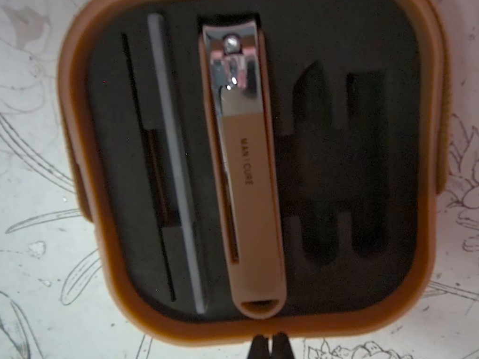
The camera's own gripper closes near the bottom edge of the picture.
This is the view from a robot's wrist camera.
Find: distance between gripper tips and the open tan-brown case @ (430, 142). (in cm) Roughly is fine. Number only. 8
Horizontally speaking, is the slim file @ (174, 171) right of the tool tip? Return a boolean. false
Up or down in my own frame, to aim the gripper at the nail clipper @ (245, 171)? up
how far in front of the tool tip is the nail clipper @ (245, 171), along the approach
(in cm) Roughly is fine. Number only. 2
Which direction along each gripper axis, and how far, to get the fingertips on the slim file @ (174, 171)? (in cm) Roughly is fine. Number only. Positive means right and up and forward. (-3, 4, 3)
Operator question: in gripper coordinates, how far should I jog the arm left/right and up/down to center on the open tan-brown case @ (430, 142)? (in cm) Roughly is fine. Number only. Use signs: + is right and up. (5, 5)
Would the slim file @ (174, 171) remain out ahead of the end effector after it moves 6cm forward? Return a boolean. false
